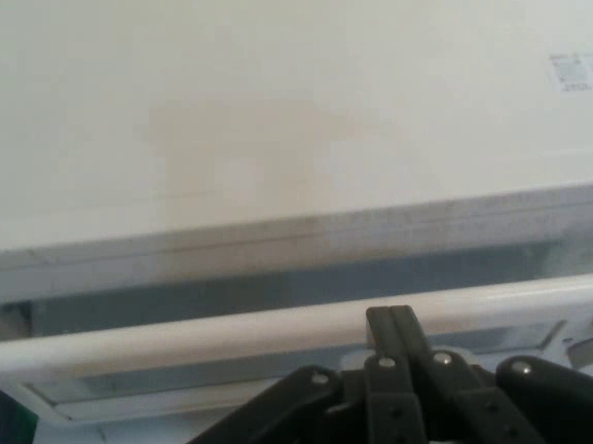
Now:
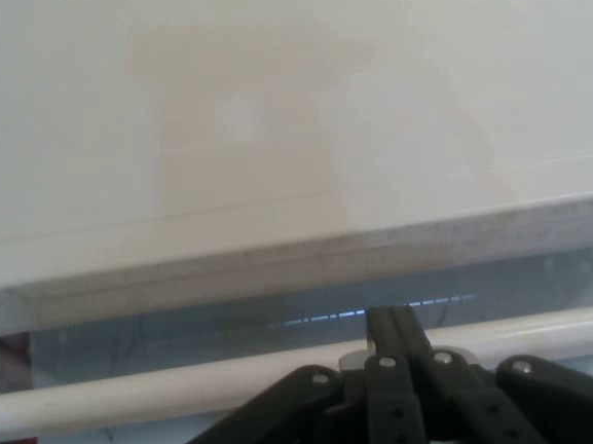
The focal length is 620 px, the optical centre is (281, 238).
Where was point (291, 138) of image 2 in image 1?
[274, 140]
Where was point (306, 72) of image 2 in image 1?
[289, 89]
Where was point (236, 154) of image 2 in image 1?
[227, 151]
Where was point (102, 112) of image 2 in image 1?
[117, 114]
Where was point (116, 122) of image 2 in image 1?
[128, 123]
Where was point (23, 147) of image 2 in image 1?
[49, 140]
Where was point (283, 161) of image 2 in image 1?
[266, 158]
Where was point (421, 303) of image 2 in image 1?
hidden
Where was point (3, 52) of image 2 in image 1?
[37, 65]
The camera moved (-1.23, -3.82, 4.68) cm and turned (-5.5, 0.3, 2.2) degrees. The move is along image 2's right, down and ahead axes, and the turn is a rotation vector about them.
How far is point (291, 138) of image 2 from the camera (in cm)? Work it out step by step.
In image 1: (274, 140)
Lens distortion: small
Corrected for the turn = (274, 140) rotated by (5.5, -0.3, -2.2) degrees = (266, 78)
Disparity in y = 78 - 138 = -60 px
Pixels from centre = 78 - 238 = -160 px
Depth = (focal length * move down - pixels from centre * move ahead) / disparity = (620 * (-3.82) - (-160) * 4.68) / (-60) = (-2368.4 - (-748.8)) / (-60) = -1619.6 / (-60) = 27.0 cm
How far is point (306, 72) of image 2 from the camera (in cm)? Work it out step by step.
In image 1: (289, 89)
Lens distortion: small
Corrected for the turn = (289, 89) rotated by (5.5, -0.3, -2.2) degrees = (279, 24)
Disparity in y = 24 - 72 = -48 px
Pixels from centre = 24 - 238 = -214 px
Depth = (focal length * move down - pixels from centre * move ahead) / disparity = (620 * (-3.82) - (-214) * 4.68) / (-48) = (-2368.4 - (-1001.52)) / (-48) = -1366.88 / (-48) = 28.5 cm
